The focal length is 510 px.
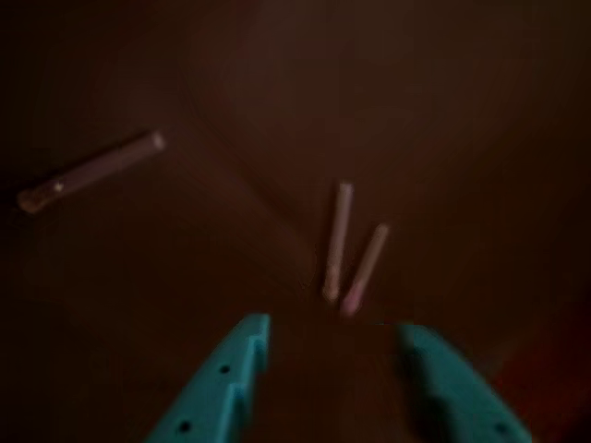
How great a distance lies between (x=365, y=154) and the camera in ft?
0.715

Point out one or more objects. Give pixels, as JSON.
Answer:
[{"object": "single tube", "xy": [91, 172]}]

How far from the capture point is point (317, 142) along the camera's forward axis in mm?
214
